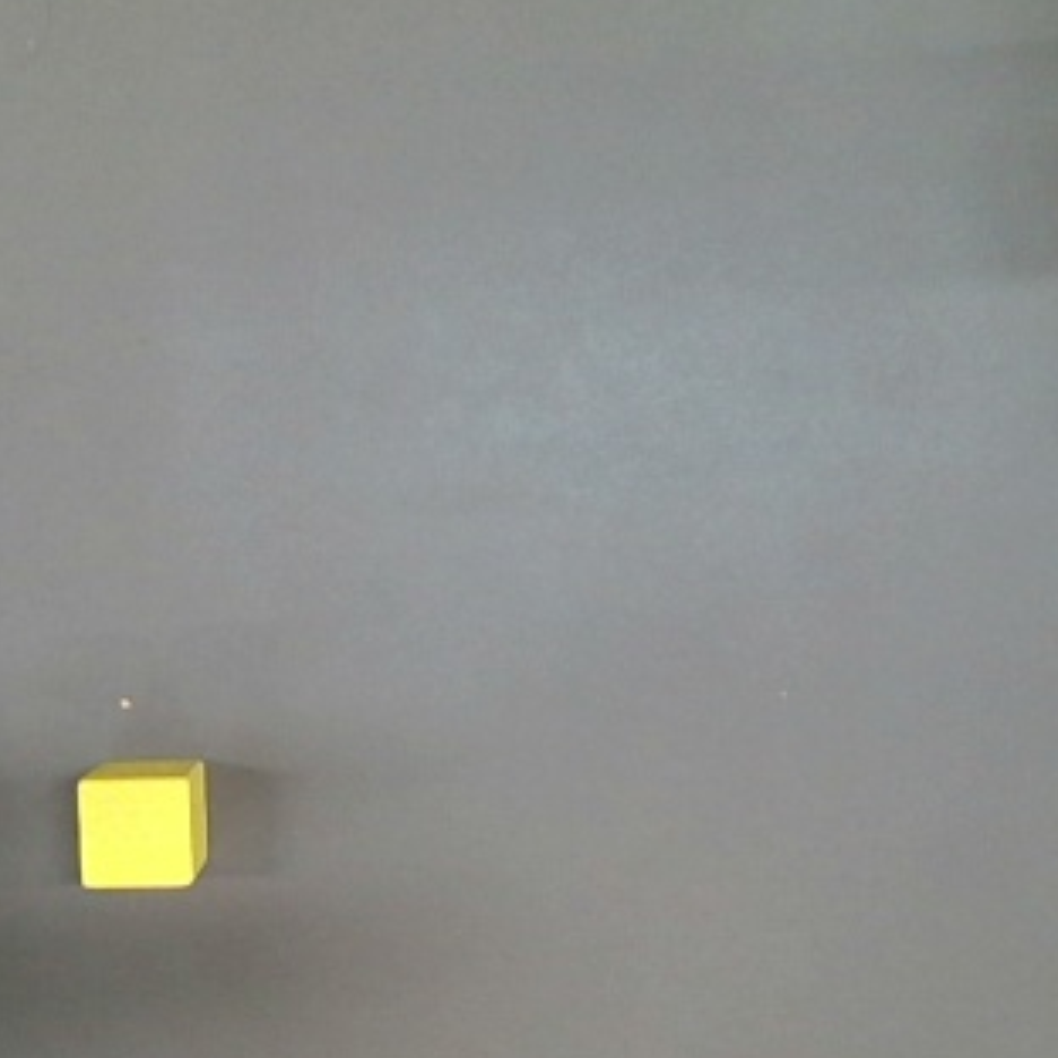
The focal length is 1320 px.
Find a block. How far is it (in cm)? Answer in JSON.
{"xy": [140, 812], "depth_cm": 56.5}
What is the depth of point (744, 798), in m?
0.621
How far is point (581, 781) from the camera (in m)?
0.619
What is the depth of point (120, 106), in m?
0.585
